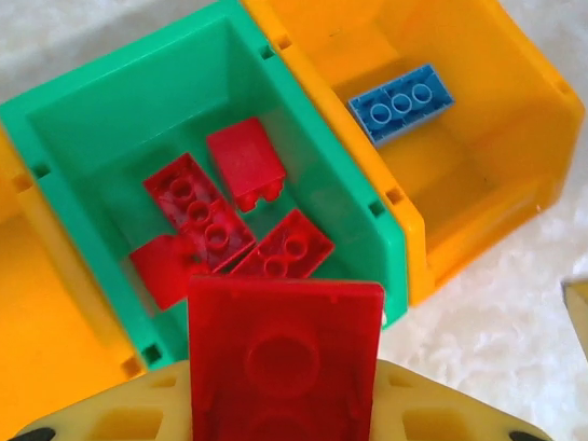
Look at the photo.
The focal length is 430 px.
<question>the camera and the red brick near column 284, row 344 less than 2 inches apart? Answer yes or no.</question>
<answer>no</answer>
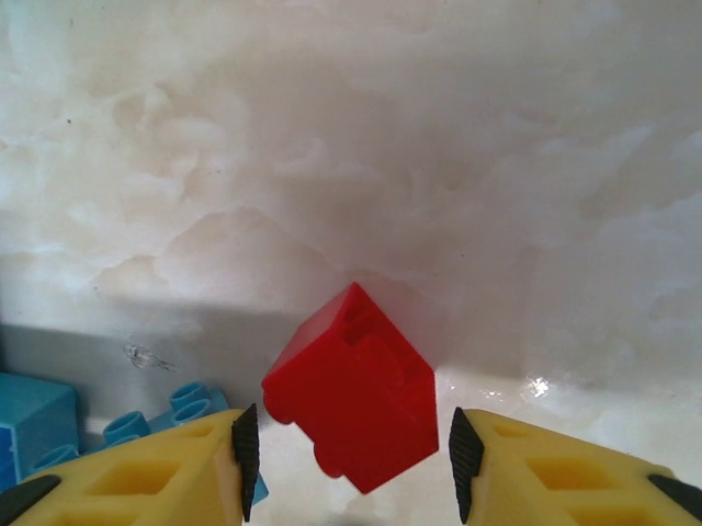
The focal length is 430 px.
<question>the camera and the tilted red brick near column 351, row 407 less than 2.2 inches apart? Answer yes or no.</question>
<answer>no</answer>
